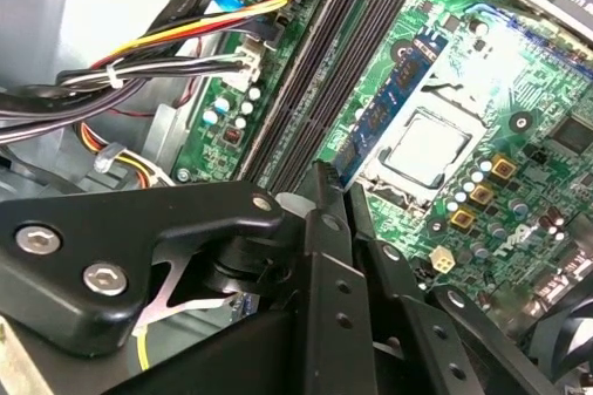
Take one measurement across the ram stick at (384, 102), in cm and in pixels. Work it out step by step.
Real span ≈ 1.5 cm
Edges: (374, 96), (397, 111)
Span in the image = √((397 - 374)² + (111 - 96)²) = 27 px
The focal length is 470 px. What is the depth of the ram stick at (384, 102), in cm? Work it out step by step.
Depth = focal length · real span / span in the image = 470 · 1.5 / 27 = 26.1 cm
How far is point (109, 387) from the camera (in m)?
0.07
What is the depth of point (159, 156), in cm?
27.6
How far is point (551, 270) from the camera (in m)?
0.29
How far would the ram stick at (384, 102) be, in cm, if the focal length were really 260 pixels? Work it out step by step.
Depth = focal length · real span / span in the image = 260 · 1.5 / 27 = 14.4 cm
